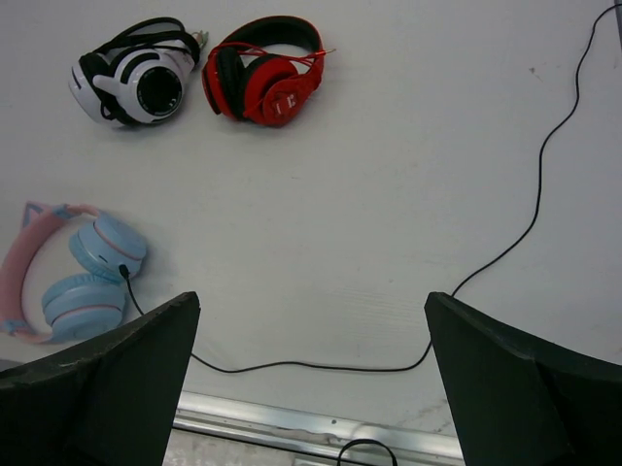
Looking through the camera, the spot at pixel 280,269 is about 45 cm away.
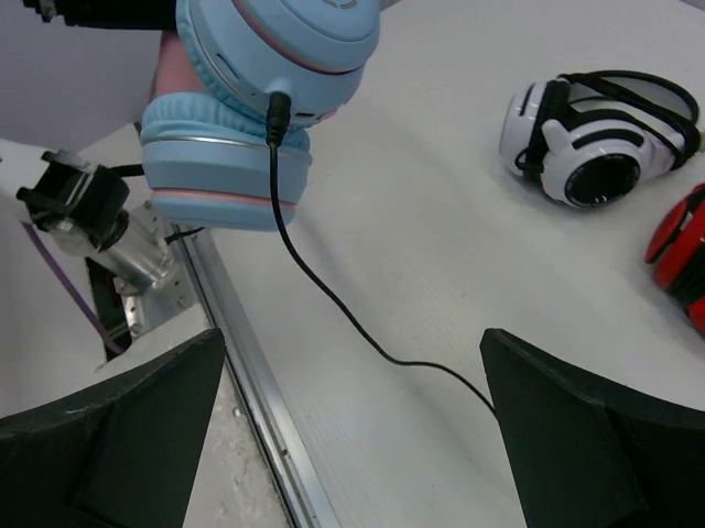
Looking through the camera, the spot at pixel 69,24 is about 25 cm away.
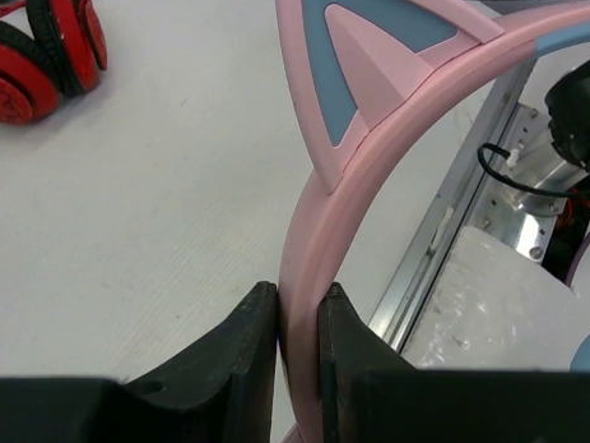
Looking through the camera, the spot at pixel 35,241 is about 42 cm away.
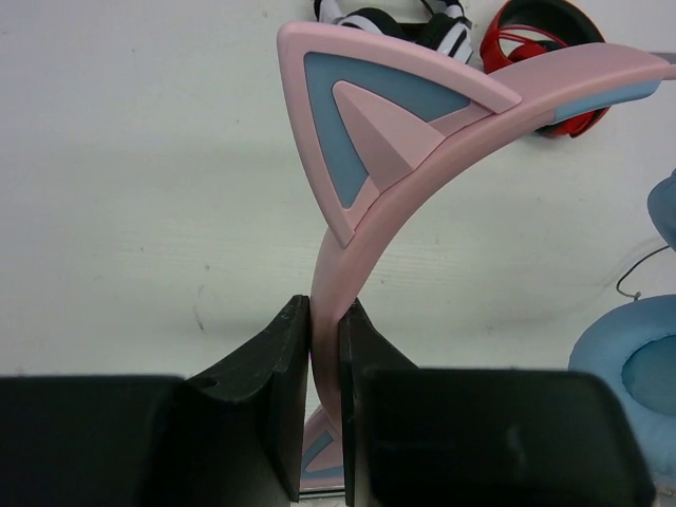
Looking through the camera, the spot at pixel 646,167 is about 52 cm away.
